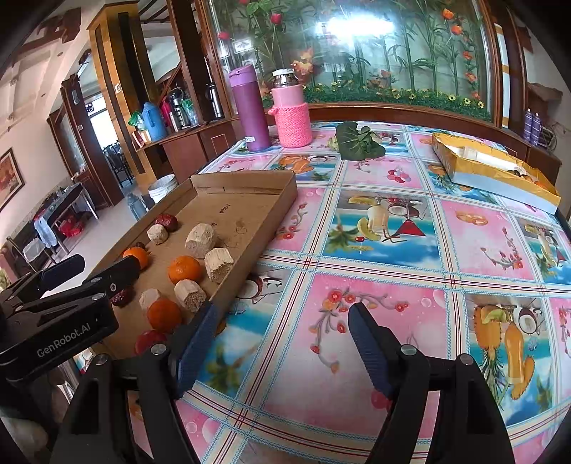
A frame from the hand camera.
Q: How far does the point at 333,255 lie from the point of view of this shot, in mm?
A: 211 mm.
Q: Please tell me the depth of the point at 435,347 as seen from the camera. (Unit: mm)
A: Looks like 121 mm.
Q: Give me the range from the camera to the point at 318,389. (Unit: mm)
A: Around 123 mm.
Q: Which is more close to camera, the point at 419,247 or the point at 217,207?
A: The point at 419,247.
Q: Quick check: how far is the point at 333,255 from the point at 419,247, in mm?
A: Roughly 92 mm in a straight line.
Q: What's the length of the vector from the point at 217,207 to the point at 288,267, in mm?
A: 165 mm or so.
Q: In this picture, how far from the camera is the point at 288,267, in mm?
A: Roughly 210 mm from the viewpoint.
